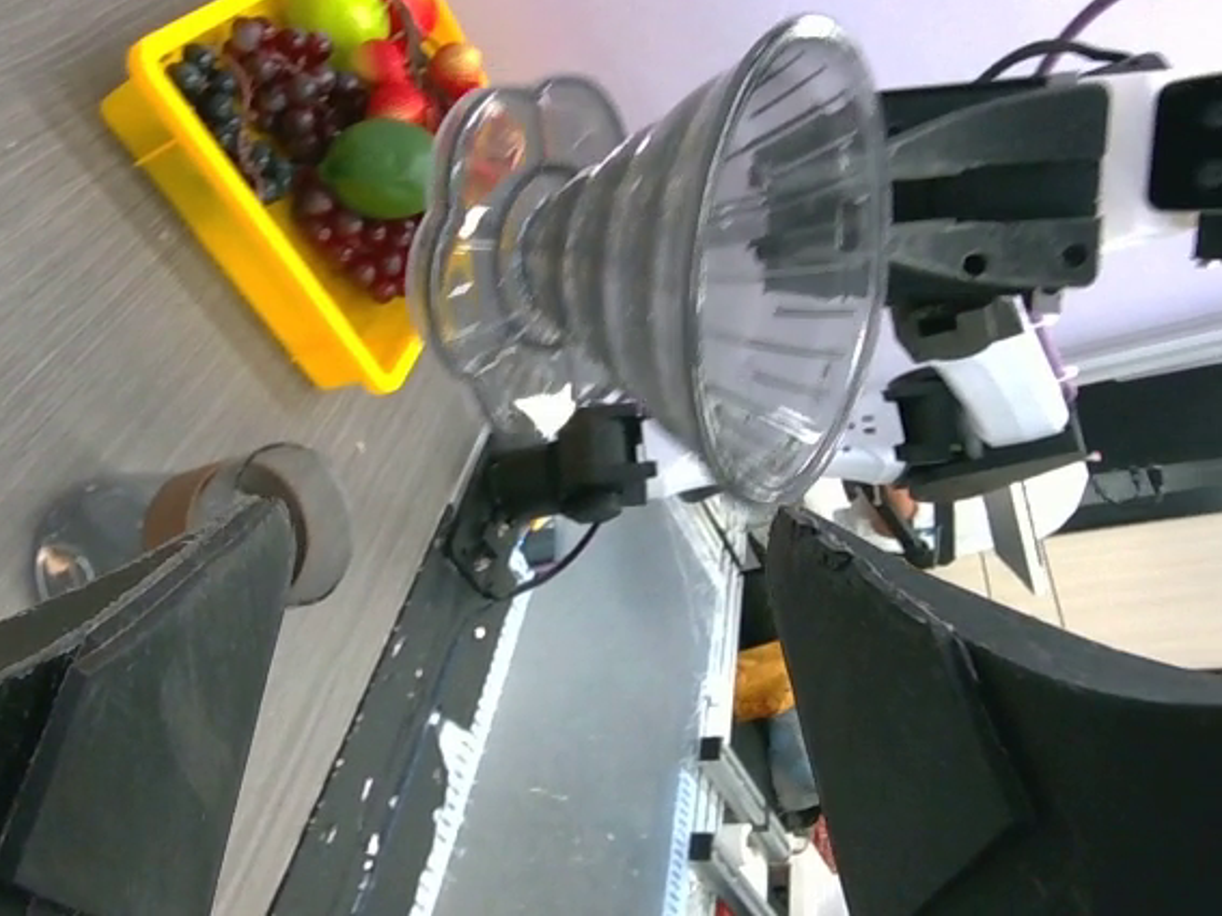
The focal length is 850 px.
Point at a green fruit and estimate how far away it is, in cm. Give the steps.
Position in the image: (378, 167)
Edges: (367, 217), (383, 119)
Span in the image = √((383 − 367)² + (217 − 119)²) = 99 px
Real span ≈ 6.5 cm
Distance from the camera = focal length × real span ÷ span in the image = 850 × 6.5 ÷ 99 = 55.8 cm
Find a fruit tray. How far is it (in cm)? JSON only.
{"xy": [343, 335], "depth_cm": 52.5}
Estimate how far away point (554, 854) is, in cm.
69.0
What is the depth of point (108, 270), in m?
0.46
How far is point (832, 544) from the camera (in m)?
0.11
